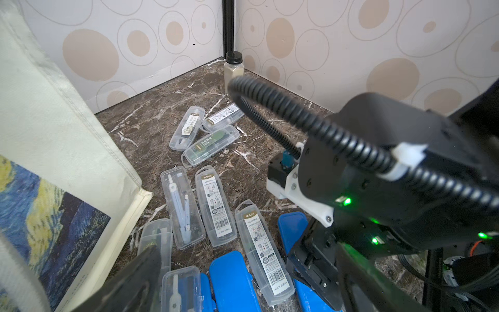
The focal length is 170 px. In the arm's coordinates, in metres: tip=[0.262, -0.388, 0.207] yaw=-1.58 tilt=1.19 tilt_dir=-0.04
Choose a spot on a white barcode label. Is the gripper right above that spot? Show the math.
White barcode label: pixel (269, 260)
Where the gripper would land: (236, 291)
Error right in the picture ~ 0.047 m
Error up in the picture ~ 0.032 m
Picture right, in the arm's axes = (cos(yaw), sin(yaw)) = (cos(-1.58), sin(-1.58)) = (-0.009, -1.000)
Picture up, in the arm's axes = (-sin(yaw), cos(yaw)) = (1.000, -0.009)
Move = error right * picture right + error up * picture up = 0.047 * (-0.009, -1.000) + 0.032 * (1.000, -0.009) = (0.032, -0.047) m
Target = tip + move = (0.262, -0.388) + (0.032, -0.047) = (0.294, -0.435) m
Distance to move = sqrt(0.032**2 + (-0.047)**2) = 0.057 m
Lined up (within 0.02 m)? 0.057 >= 0.02, so no
